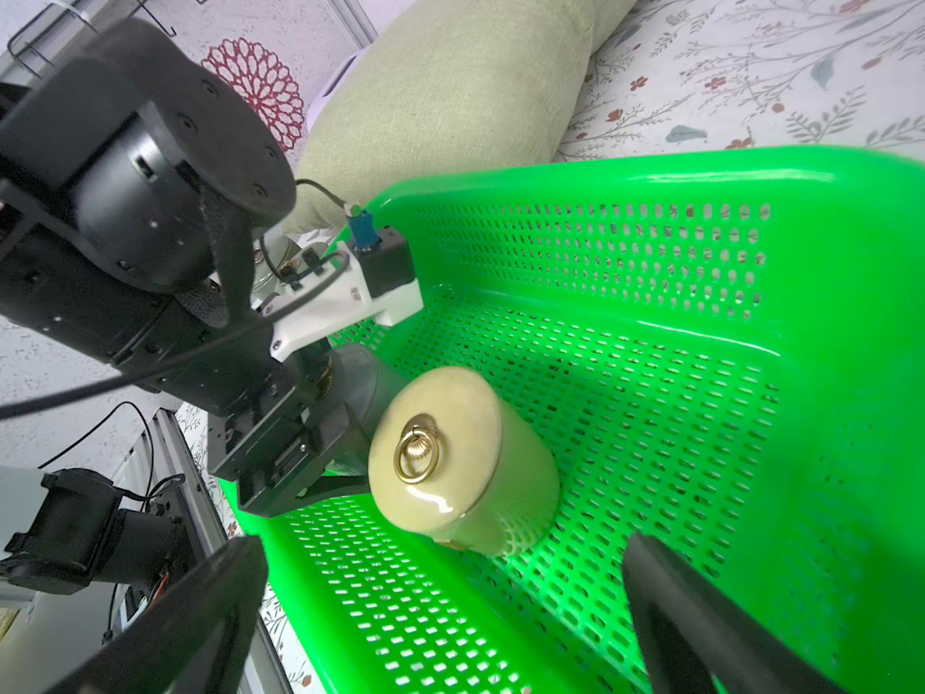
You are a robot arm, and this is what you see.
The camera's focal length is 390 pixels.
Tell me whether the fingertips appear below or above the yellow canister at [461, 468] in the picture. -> below
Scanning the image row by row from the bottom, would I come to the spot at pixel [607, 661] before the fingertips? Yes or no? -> yes
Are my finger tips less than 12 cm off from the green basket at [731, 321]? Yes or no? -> no
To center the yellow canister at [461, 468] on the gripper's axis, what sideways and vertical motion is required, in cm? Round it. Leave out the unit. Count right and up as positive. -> 1, -4
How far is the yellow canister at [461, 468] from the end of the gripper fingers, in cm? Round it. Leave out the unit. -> 8
